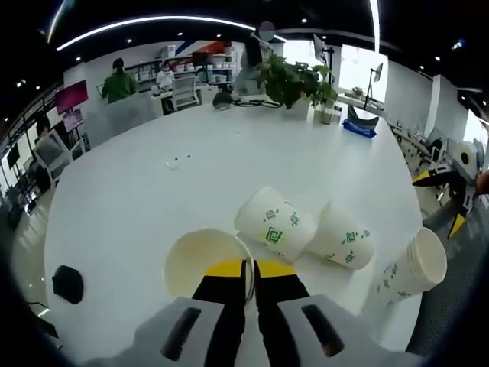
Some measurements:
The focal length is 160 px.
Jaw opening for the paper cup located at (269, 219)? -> Approximately 5.7 centimeters
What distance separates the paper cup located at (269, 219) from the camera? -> Approximately 17.4 centimeters
